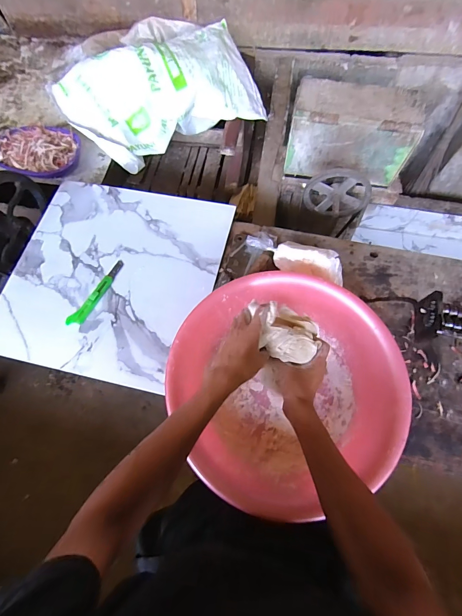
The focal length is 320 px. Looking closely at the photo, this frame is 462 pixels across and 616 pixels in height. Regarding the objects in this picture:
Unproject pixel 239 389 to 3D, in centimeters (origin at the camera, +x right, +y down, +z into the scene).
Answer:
(1.7, 16.7, 66.4)

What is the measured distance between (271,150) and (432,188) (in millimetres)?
1180

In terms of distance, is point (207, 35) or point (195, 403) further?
point (207, 35)

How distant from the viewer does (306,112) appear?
35.06 inches

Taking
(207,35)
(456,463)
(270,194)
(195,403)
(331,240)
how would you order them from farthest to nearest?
(207,35) → (270,194) → (331,240) → (456,463) → (195,403)

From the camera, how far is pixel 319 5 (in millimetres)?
1331

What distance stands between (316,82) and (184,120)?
48.8 cm

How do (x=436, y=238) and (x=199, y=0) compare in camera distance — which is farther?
(x=436, y=238)

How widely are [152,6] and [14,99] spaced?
0.714 metres

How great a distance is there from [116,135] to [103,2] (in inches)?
28.43

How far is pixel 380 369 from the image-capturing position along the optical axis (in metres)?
0.595

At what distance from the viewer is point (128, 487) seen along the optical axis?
1.190 ft

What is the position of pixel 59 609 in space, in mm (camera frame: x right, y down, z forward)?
(-126, 222, 239)

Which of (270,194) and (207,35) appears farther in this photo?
(207,35)

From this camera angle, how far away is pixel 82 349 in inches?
27.75

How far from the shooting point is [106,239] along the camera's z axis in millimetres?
819

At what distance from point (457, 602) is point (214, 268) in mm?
1607

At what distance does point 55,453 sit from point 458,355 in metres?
1.598

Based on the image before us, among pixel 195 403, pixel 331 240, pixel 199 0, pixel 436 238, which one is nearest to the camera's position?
pixel 195 403

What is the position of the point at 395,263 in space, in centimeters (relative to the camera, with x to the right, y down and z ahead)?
(39.9, -10.7, 78.3)

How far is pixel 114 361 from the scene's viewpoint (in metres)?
0.693

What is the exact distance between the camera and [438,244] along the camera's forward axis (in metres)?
1.794

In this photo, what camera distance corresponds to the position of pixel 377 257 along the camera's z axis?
0.791 m
